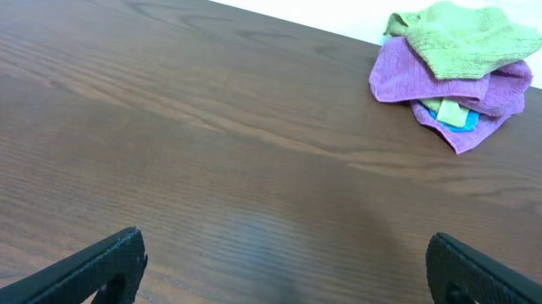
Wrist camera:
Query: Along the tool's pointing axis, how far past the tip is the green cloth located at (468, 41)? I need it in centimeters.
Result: approx. 32.8 cm
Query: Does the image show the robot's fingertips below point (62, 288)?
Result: no
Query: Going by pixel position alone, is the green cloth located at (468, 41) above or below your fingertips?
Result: above
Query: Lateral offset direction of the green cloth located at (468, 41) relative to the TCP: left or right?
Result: right
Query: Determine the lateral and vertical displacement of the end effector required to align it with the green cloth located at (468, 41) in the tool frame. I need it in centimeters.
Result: 23.6 cm right; 4.0 cm up
